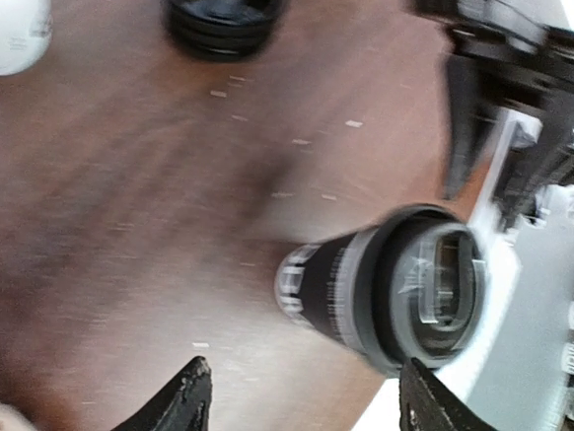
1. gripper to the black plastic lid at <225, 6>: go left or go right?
Left, as far as I can tell.
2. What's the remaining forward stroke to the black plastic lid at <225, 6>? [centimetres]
Close to 19.5 cm.
